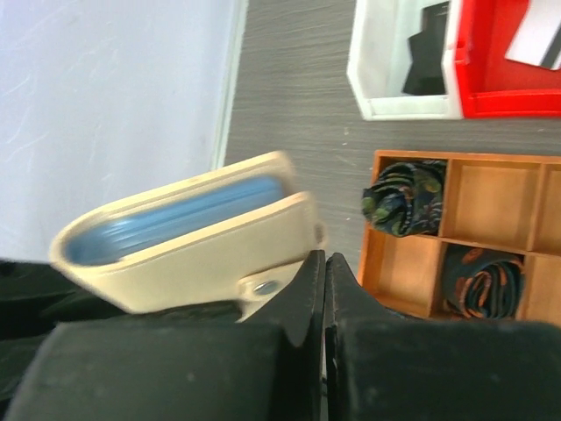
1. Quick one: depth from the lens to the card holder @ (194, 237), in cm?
Roughly 11.4 cm.
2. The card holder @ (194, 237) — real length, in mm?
Roughly 75 mm.
